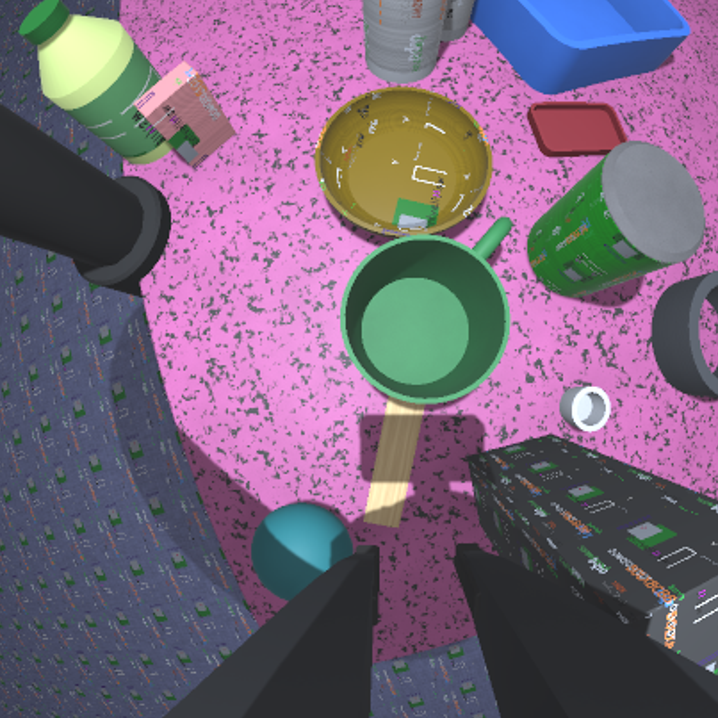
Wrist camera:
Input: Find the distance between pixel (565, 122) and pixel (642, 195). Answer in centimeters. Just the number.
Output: 17.0
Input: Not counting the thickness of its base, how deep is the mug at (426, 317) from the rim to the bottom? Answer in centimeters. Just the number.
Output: 7.2
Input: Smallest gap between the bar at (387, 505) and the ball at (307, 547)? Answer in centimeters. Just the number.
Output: 1.7
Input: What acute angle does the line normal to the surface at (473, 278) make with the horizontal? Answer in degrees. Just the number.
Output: 2
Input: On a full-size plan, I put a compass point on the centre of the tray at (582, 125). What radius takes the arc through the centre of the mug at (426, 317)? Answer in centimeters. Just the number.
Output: 21.9
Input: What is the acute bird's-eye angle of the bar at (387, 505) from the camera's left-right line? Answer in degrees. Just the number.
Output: 79
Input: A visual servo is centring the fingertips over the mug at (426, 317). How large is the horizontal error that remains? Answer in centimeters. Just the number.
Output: 8.9
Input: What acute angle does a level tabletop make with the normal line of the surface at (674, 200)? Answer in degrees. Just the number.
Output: 90
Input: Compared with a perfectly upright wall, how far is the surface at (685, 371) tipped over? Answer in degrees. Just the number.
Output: 0
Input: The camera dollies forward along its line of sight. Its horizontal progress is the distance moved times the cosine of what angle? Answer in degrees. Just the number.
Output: 86
